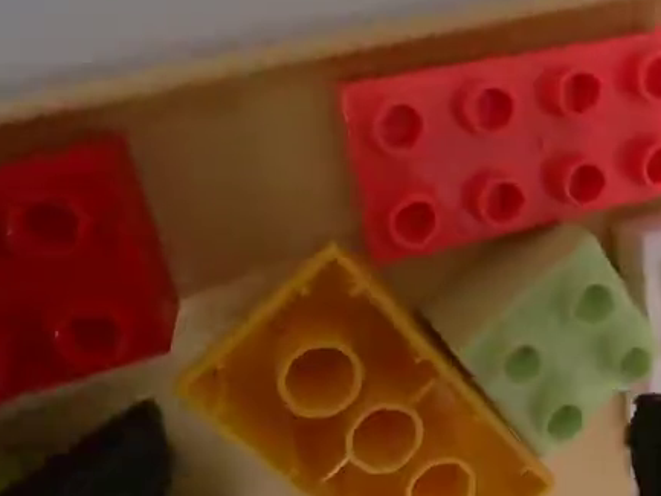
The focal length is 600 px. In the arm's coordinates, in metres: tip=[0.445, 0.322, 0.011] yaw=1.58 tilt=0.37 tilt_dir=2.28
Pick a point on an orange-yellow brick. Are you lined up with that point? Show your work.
Orange-yellow brick: at (370, 417)
Where the gripper would land: (394, 417)
Offset right in the image ≈ -0.004 m
Offset up in the image ≈ -0.001 m
Image right, in the arm's axes = (cos(yaw), sin(yaw)) = (cos(1.58), sin(1.58)) = (-0.009, 1.000)
Image up, in the arm's axes = (-sin(yaw), cos(yaw)) = (-1.000, -0.009)
Move = offset right × image right + offset up × image up = -0.004 × (-0.009, 1.000) + (-0.001) × (-1.000, -0.009) = (0.001, -0.004) m
Target = tip + move = (0.445, 0.322) + (0.001, -0.004) = (0.446, 0.318) m
Length of the move = √(0.001² + (-0.004)²) = 0.004 m
Lined up (within 0.02 m)? 0.004 < 0.02, so yes
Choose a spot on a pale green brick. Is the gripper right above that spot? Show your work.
Pale green brick: at (571, 339)
Where the gripper would land: (394, 417)
Offset right in the image ≈ 0.035 m
Offset up in the image ≈ 0.008 m
Image right, in the arm's axes = (cos(yaw), sin(yaw)) = (cos(1.58), sin(1.58)) = (-0.009, 1.000)
Image up, in the arm's axes = (-sin(yaw), cos(yaw)) = (-1.000, -0.009)
Move = offset right × image right + offset up × image up = 0.035 × (-0.009, 1.000) + 0.008 × (-1.000, -0.009) = (-0.008, 0.035) m
Target = tip + move = (0.445, 0.322) + (-0.008, 0.035) = (0.437, 0.357) m
Length of the move = √((-0.008)² + 0.035²) = 0.036 m
Lined up (within 0.02 m)? 0.036 ≥ 0.02, so no
